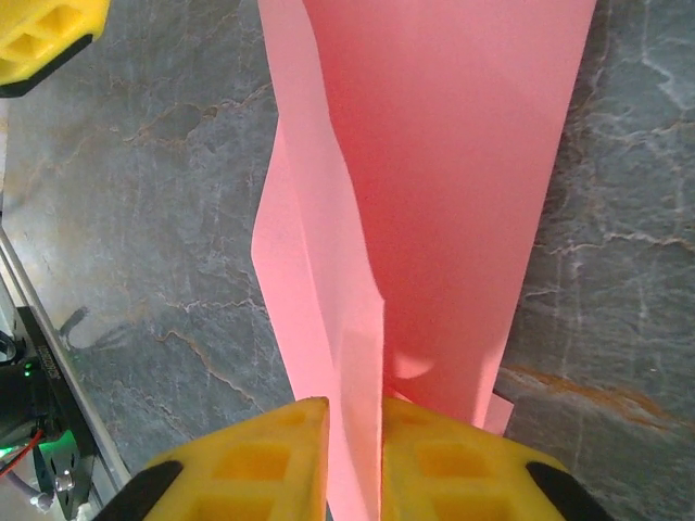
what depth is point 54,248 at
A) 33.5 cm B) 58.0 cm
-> A
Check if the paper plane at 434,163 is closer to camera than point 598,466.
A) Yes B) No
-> B
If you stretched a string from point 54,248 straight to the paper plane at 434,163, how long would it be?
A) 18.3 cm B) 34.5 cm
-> B
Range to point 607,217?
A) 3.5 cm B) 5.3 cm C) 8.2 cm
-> C
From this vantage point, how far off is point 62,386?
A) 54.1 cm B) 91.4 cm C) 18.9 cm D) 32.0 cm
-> D
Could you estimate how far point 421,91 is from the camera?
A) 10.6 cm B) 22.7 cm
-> A
